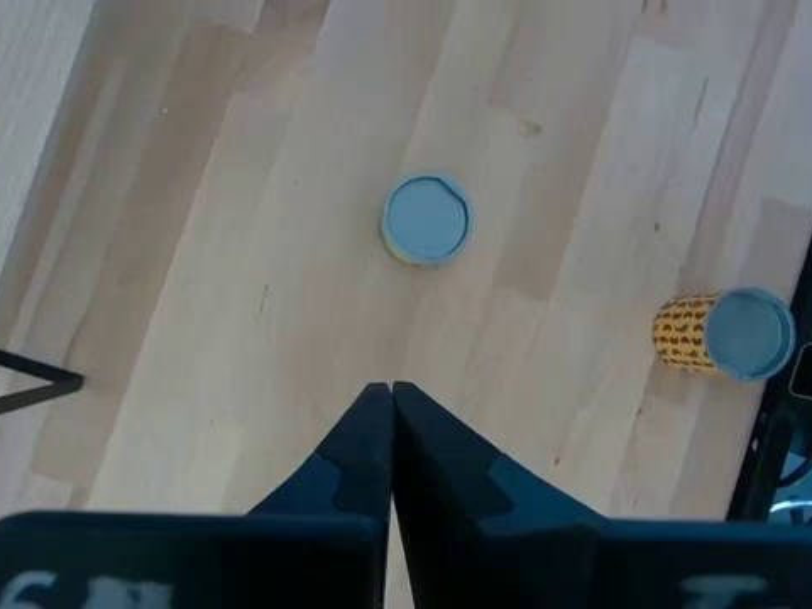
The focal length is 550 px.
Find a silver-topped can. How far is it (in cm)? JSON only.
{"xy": [427, 220], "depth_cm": 39.6}
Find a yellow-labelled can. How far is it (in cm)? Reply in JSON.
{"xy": [724, 332], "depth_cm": 37.7}
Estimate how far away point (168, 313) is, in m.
0.413
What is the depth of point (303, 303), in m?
0.418
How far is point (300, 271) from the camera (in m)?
0.419
